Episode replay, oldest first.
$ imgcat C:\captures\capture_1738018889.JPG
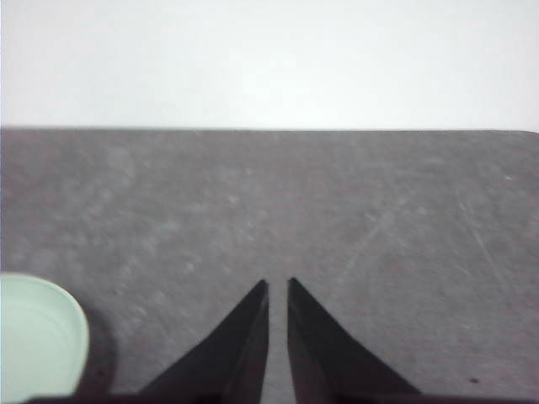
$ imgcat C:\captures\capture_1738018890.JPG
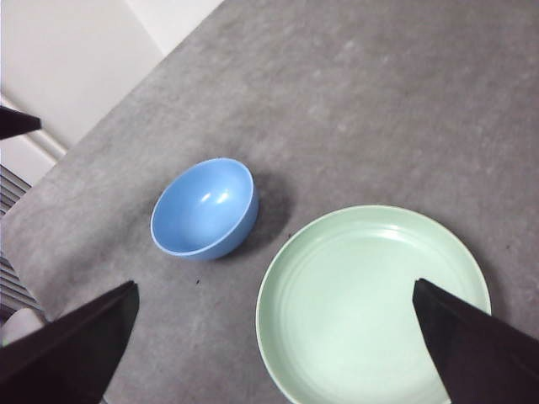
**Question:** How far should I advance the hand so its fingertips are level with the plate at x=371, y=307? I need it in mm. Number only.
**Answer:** 183

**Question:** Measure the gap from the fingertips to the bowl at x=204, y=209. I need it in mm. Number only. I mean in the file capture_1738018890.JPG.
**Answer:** 387

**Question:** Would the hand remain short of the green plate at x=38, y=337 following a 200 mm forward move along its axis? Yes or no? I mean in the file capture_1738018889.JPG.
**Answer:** no

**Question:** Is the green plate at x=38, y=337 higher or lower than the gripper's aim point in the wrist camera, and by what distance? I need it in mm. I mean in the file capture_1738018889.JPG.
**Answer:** down: 120

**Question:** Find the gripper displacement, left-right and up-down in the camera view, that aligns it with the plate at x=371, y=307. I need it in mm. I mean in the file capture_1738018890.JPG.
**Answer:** right: 86; down: 144

